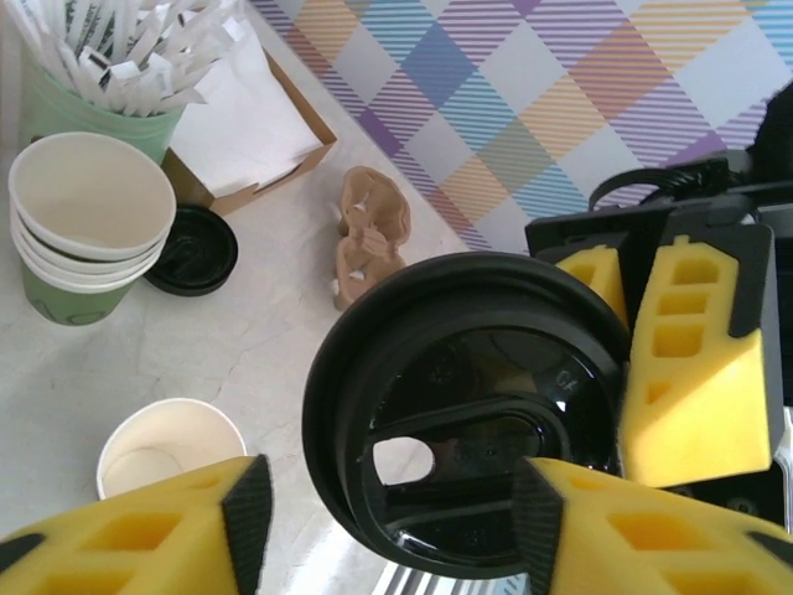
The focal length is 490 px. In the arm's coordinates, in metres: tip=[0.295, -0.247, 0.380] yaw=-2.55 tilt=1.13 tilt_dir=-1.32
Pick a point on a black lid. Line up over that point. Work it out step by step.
Black lid: pixel (196, 263)
Spot straight below the gripper: (339, 500)
Error right in the image ≈ 0.004 m
Error up in the image ≈ 0.259 m
Image right, in the arm's axes = (cos(yaw), sin(yaw)) = (cos(-2.55), sin(-2.55)) = (-0.830, -0.558)
Image up, in the arm's axes = (-sin(yaw), cos(yaw)) = (0.558, -0.830)
Move = error right × image right + error up × image up = 0.004 × (-0.830, -0.558) + 0.259 × (0.558, -0.830) = (0.141, -0.217) m
Goal = tip + move = (0.295, -0.247) + (0.141, -0.217) = (0.436, -0.464) m
Distance to move = √(0.141² + (-0.217)²) = 0.259 m
Lined up before moving (within 0.02 m)? 0.259 ≥ 0.02, so no
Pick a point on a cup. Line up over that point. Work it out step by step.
Cup: pixel (89, 195)
Spot straight below the gripper: (339, 500)
Error right in the image ≈ -0.088 m
Error up in the image ≈ 0.217 m
Image right, in the arm's axes = (cos(yaw), sin(yaw)) = (cos(-2.55), sin(-2.55)) = (-0.830, -0.558)
Image up, in the arm's axes = (-sin(yaw), cos(yaw)) = (0.558, -0.830)
Move = error right × image right + error up × image up = -0.088 × (-0.830, -0.558) + 0.217 × (0.558, -0.830) = (0.194, -0.131) m
Goal = tip + move = (0.295, -0.247) + (0.194, -0.131) = (0.489, -0.378) m
Distance to move = √(0.194² + (-0.131)²) = 0.234 m
Lined up before moving (within 0.02 m)? 0.234 ≥ 0.02, so no
